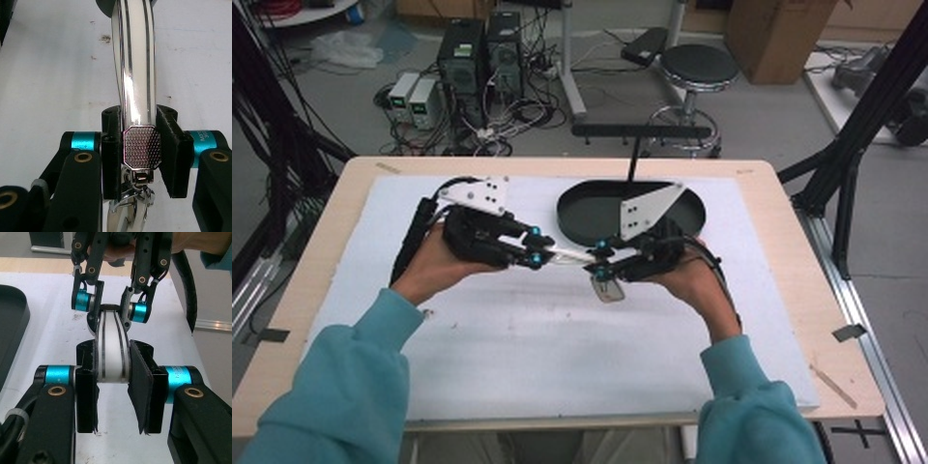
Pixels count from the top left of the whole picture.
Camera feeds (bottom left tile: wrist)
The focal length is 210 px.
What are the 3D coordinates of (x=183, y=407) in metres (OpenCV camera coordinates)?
(0.020, 0.018, 0.066)

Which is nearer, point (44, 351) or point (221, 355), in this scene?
point (44, 351)

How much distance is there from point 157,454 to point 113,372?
0.21 m

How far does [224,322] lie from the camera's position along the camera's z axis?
1386 millimetres

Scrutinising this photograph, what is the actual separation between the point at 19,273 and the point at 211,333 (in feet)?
3.83

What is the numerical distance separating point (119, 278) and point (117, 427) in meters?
0.36

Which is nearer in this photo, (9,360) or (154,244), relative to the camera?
(154,244)

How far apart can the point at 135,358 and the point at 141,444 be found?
208mm

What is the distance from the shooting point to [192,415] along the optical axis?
0.199 feet

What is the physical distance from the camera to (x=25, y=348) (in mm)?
340

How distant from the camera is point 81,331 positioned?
379 millimetres

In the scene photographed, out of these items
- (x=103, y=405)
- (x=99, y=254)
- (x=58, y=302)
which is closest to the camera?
(x=99, y=254)

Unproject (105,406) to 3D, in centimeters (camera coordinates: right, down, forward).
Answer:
(-1.5, 8.0, 28.8)

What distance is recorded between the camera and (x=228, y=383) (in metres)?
1.11

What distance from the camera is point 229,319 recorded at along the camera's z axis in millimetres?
1409

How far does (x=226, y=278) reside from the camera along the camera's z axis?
1.74m

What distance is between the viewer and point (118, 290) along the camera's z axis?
47.5 cm

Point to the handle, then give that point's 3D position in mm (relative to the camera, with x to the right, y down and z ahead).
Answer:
(110, 352), at (-3, 2, 90)
